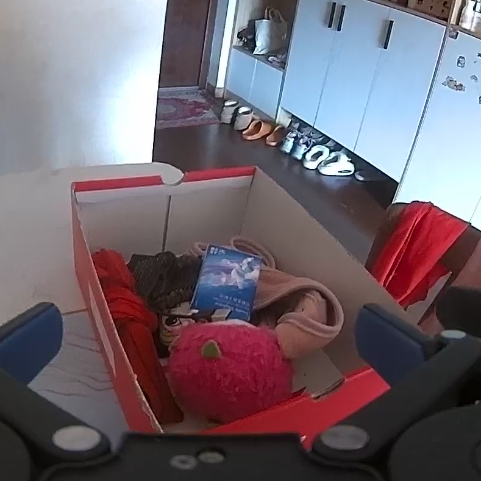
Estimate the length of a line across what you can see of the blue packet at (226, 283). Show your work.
Actual size ≈ 5.2 cm
Edge pixels: (198, 276), (256, 291)
Size in the image = √((256 - 198)² + (291 - 276)²) = 60 px
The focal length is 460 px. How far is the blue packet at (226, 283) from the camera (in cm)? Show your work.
Distance from the camera = focal length · actual size / size in the image = 460 · 5.2 / 60 = 39.9 cm
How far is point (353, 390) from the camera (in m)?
0.269
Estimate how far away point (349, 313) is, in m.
0.379
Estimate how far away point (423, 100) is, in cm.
186.3
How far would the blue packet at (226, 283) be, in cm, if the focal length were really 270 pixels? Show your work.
Distance from the camera = focal length · actual size / size in the image = 270 · 5.2 / 60 = 23.4 cm
